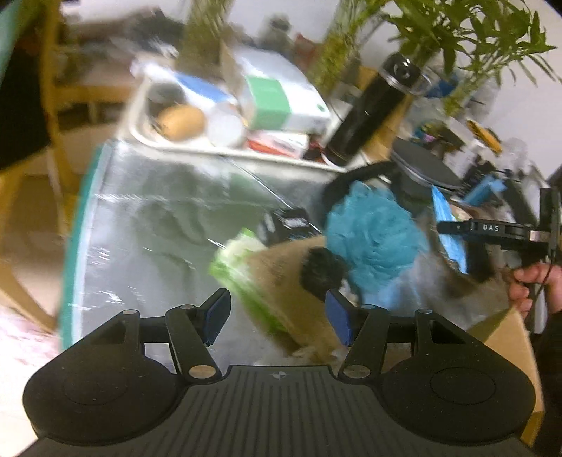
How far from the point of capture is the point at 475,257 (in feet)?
1.503

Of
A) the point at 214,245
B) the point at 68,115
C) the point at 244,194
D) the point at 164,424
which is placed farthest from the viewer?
the point at 68,115

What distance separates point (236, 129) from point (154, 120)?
0.125 metres

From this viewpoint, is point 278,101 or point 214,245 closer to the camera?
point 214,245

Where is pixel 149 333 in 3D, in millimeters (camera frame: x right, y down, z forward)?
(-49, 38, 85)

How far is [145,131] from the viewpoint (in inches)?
12.50

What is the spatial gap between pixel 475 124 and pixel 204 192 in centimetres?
91.7

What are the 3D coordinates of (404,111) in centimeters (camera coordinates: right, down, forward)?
(23.2, -22.4, 40.3)

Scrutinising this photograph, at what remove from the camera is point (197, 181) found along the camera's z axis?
32.5 centimetres

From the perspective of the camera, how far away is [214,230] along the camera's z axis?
0.298 meters

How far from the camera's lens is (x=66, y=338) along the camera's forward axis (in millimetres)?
169

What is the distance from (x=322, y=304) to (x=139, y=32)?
737 mm

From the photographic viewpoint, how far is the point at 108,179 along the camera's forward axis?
0.272 meters

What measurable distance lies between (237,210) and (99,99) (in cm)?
54.4

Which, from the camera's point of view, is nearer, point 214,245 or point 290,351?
point 290,351

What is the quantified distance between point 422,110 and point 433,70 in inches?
20.79

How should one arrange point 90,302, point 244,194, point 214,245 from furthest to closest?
point 244,194
point 214,245
point 90,302

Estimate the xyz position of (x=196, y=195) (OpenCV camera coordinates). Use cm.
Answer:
(-10.3, -4.8, 31.3)

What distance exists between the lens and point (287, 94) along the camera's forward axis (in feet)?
1.198

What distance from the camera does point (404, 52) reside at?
18.67 inches

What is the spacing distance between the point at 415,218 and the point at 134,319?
0.548 m

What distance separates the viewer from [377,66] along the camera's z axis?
0.891 metres

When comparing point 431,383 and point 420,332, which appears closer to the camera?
point 431,383
